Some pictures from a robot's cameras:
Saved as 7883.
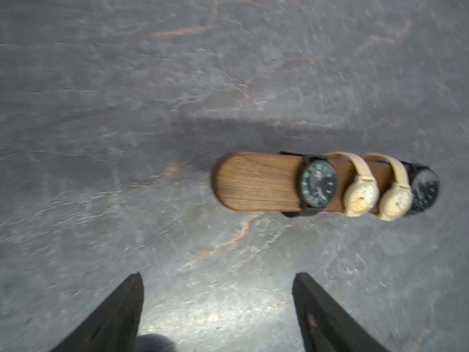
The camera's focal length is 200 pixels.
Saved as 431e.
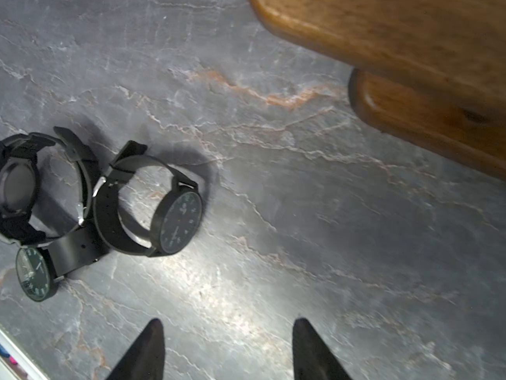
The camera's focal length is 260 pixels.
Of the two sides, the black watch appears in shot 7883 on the right.
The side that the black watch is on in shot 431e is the left.
